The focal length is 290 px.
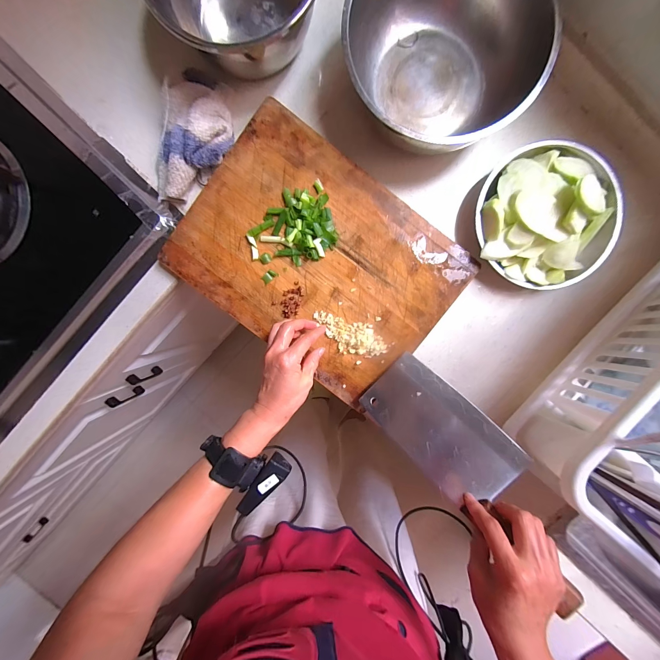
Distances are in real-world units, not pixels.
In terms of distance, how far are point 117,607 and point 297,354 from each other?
264 mm

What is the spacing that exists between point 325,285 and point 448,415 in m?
0.241

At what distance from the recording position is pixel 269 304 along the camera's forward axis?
414 mm

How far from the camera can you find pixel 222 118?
0.388 m

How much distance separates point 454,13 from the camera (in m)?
0.342

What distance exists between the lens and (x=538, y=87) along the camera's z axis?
0.319 m

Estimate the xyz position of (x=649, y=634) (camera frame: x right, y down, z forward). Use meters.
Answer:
(0.525, 0.501, 0.469)

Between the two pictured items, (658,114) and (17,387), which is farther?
(17,387)

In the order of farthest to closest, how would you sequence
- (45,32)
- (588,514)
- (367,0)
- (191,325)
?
(191,325) → (45,32) → (367,0) → (588,514)

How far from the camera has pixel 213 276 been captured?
1.347 ft

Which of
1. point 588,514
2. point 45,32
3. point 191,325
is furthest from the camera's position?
point 191,325

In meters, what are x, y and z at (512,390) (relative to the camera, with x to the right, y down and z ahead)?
(0.277, 0.092, 0.434)

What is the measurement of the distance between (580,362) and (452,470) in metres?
0.229

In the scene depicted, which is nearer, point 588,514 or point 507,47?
point 588,514

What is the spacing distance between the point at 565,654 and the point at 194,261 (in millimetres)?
2291

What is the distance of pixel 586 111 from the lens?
40.1cm

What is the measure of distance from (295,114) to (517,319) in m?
0.431

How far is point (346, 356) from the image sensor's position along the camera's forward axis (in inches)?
16.39

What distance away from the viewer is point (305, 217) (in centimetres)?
39.0

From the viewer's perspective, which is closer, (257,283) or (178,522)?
(178,522)

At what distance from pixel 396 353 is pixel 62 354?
20.22 inches

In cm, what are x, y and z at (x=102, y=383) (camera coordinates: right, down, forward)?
(-41.8, 9.9, 52.6)

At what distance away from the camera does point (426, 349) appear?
436 mm
